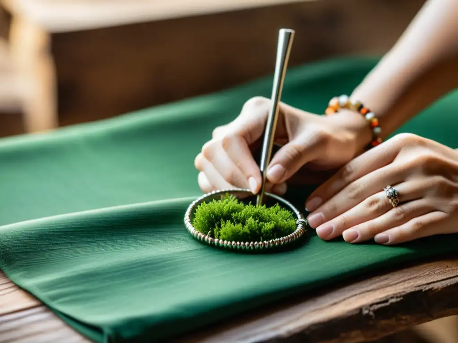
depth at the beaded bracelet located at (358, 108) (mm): 702
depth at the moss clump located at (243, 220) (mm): 566
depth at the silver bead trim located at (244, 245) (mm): 554
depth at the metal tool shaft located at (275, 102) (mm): 589
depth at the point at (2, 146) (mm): 770
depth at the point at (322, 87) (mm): 949
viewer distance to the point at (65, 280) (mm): 520
